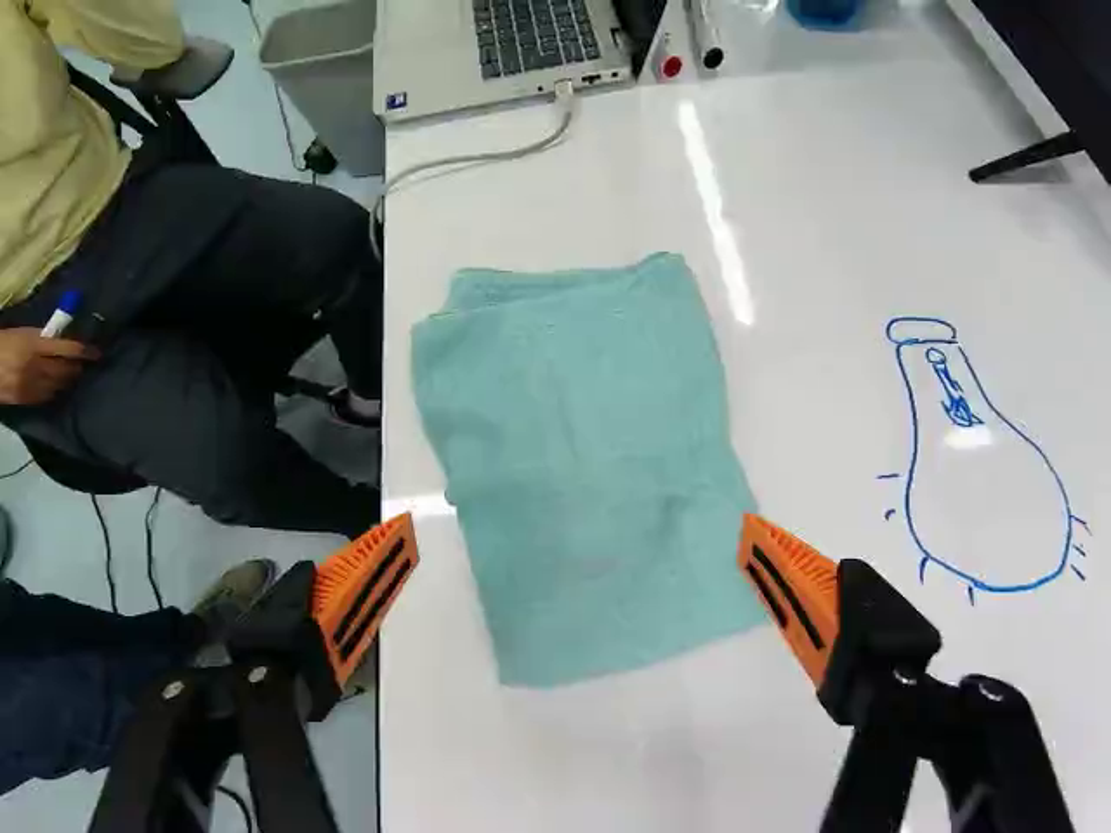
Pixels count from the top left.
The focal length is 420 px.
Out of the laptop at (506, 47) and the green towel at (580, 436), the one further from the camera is the laptop.
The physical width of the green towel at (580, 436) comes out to 16.8 centimeters.
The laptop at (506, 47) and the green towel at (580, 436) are 37.0 centimeters apart.
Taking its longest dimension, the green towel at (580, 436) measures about 24.3 centimeters.
